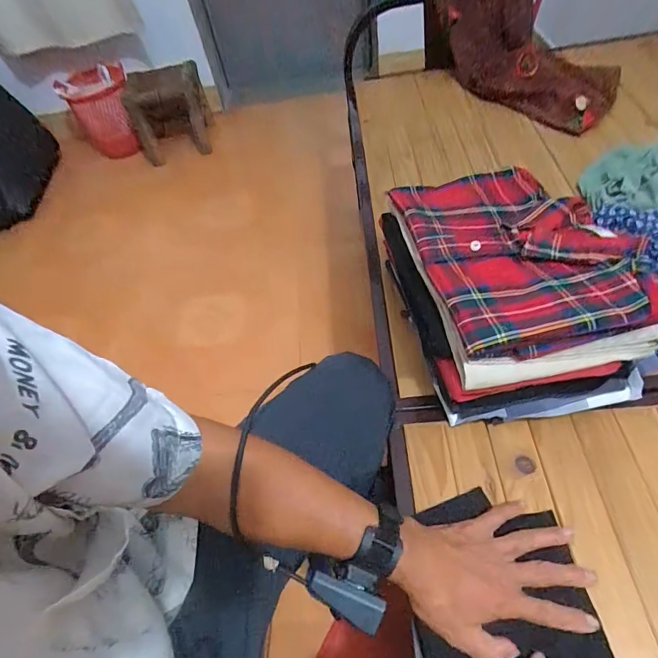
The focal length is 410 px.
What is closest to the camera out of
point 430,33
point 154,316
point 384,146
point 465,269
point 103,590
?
point 103,590

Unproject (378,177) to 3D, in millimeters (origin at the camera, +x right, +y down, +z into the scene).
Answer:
(112, -331, 957)

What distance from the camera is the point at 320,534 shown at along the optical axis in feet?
1.082

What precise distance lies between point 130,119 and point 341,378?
70.00 inches

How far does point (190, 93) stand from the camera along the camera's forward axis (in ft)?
5.539

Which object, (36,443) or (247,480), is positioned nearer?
(36,443)

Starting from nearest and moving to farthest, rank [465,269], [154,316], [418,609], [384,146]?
1. [418,609]
2. [465,269]
3. [384,146]
4. [154,316]

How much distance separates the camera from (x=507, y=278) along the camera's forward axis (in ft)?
1.512

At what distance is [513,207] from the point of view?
570 millimetres

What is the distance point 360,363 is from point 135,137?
5.840 feet

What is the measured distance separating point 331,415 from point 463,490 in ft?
0.575

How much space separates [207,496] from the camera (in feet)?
1.074

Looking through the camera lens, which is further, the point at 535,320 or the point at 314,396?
the point at 314,396

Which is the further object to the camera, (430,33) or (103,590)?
(430,33)

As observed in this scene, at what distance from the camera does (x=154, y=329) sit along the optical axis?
64.73 inches

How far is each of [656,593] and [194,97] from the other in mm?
1942

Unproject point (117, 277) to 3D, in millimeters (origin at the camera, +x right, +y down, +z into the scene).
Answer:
(-852, -195, 1698)

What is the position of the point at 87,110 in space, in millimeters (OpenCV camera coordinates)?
(-984, -878, 1798)

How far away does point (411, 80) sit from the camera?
1.143 m

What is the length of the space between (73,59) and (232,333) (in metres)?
1.325

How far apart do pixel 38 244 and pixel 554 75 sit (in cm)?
182.2

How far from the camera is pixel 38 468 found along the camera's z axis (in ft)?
0.692

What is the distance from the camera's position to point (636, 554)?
1.345 feet
